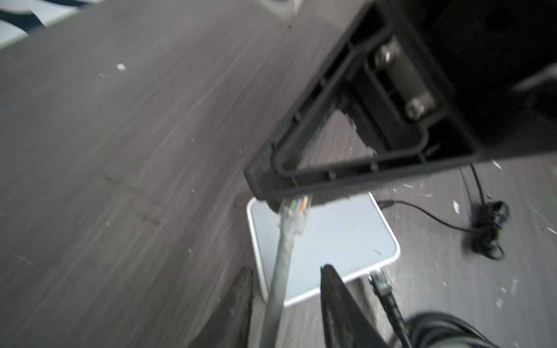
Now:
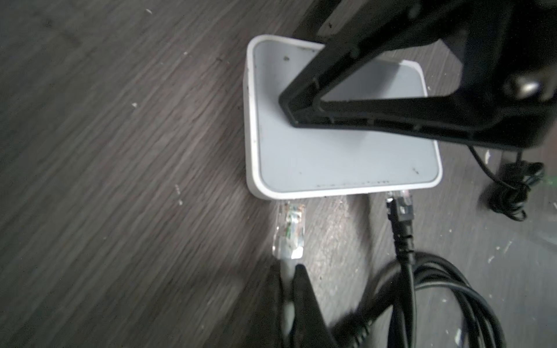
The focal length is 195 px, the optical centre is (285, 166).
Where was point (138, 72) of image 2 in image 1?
[190, 229]
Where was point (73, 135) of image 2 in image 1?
[158, 281]
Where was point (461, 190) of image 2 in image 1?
[441, 243]
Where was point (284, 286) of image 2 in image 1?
moved
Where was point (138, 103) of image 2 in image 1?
[192, 249]
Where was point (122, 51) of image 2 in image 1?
[181, 220]
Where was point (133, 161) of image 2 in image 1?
[191, 289]
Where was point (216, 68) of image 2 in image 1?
[234, 210]
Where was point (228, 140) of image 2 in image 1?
[247, 256]
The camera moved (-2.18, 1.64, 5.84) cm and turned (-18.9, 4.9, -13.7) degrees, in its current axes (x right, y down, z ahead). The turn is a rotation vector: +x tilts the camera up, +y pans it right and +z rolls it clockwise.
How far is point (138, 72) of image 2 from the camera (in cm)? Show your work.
In image 1: (190, 229)
Lens distortion: small, but non-square pixels can throw off triangulation
Estimated depth ≈ 8.9 cm
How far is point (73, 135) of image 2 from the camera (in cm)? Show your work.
In image 1: (158, 281)
Lens distortion: small, but non-square pixels can throw off triangulation
Estimated depth ≈ 7.9 cm
